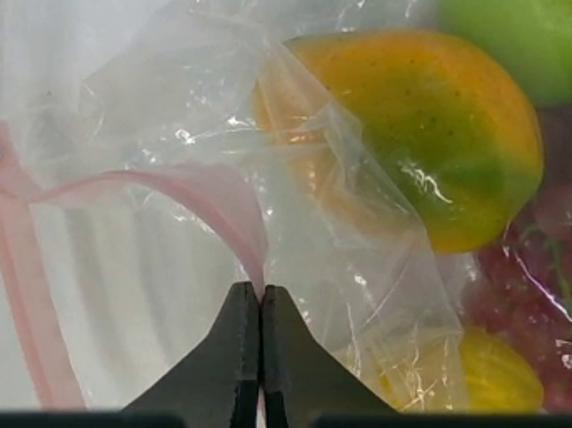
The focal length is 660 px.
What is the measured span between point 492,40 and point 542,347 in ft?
0.352

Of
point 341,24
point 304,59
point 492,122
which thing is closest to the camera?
point 492,122

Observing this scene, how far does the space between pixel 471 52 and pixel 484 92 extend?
0.55 inches

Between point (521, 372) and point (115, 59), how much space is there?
0.205 metres

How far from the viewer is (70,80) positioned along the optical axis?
28.5 centimetres

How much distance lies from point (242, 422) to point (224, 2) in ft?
0.757

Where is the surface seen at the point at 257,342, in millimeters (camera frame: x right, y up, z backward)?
(-5, -21, -109)

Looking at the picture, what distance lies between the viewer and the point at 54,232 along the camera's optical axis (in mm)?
281

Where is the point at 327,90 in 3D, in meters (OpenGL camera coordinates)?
(0.013, 0.040, -0.214)

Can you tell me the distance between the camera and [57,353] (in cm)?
27.5

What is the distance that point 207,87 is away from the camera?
0.269 m

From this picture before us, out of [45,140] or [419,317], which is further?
[45,140]

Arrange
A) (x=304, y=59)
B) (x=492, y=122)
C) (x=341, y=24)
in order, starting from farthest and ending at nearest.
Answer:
(x=341, y=24) > (x=304, y=59) > (x=492, y=122)

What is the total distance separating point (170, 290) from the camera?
272 mm

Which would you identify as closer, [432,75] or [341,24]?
[432,75]

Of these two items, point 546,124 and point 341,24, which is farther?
point 341,24

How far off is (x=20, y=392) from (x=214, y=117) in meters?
0.146

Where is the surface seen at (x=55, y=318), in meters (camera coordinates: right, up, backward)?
(-0.098, -0.045, -0.276)

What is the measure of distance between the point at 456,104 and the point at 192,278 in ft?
0.421

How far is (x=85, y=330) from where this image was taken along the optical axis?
0.909 ft

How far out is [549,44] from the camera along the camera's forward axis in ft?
0.623

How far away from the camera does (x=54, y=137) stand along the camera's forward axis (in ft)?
0.901

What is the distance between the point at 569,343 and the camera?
227 millimetres
